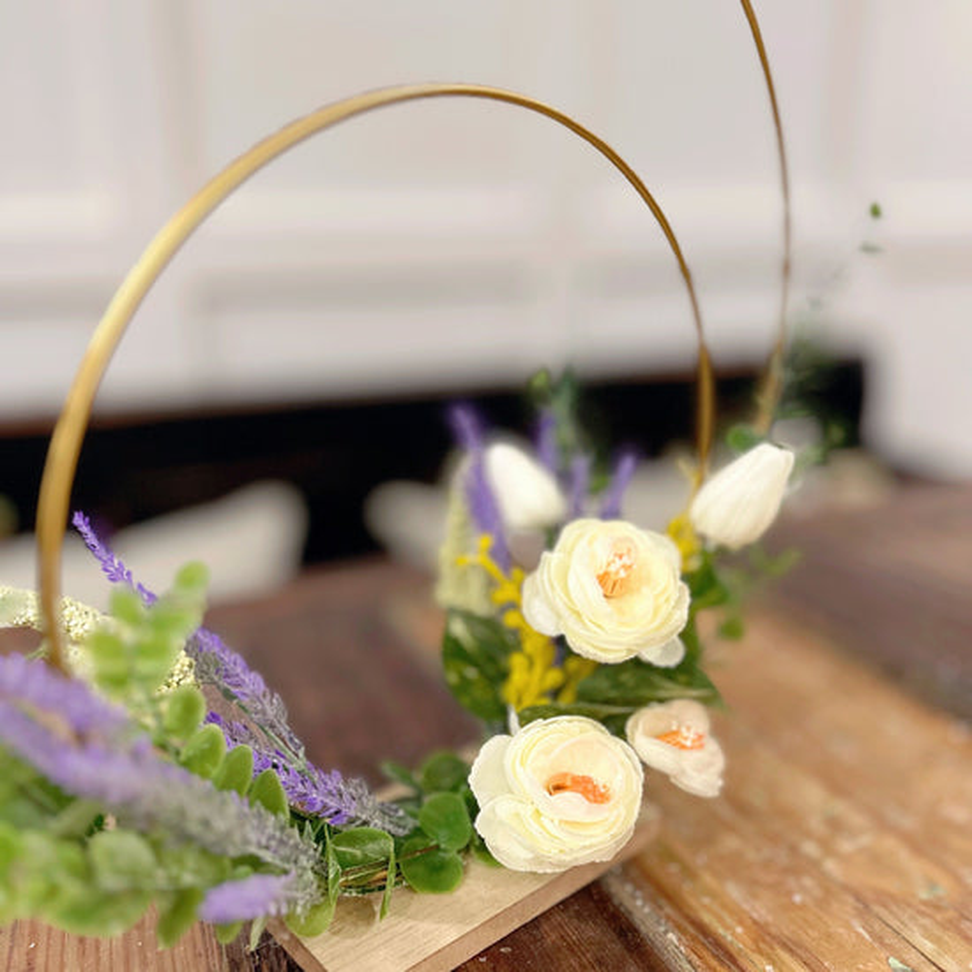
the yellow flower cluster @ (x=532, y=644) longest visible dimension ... 7.1cm
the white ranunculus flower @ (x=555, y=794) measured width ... 5.8cm
